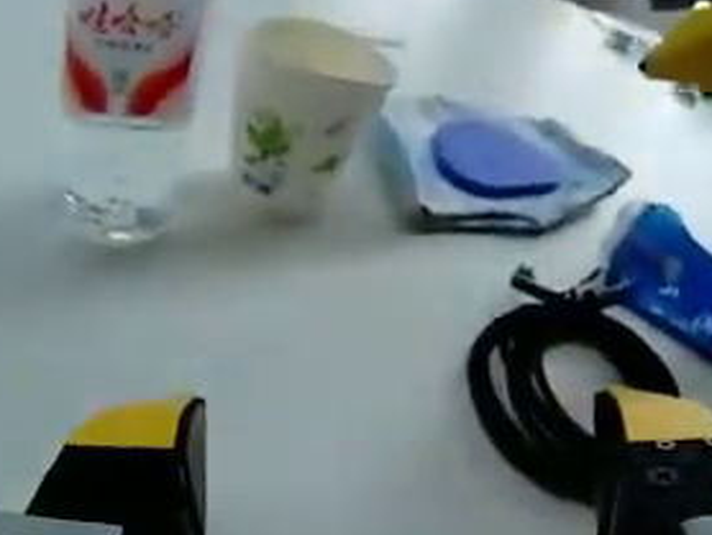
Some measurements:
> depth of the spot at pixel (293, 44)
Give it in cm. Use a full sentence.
The range from the camera to the spot at pixel (293, 44) is 24.2 cm.
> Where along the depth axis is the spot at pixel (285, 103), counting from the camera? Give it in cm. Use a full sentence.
The spot at pixel (285, 103) appears at a camera distance of 21.6 cm.
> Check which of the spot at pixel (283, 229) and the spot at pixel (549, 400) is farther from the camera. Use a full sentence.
Between the spot at pixel (283, 229) and the spot at pixel (549, 400), the greater distance from the camera belongs to the spot at pixel (283, 229).
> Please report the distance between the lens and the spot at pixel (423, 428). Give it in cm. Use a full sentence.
As far as I can tell, the spot at pixel (423, 428) is 19.9 cm from the camera.
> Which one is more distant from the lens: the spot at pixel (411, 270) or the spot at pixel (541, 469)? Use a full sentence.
In this photo, of the spot at pixel (411, 270) and the spot at pixel (541, 469), the more distant one is the spot at pixel (411, 270).
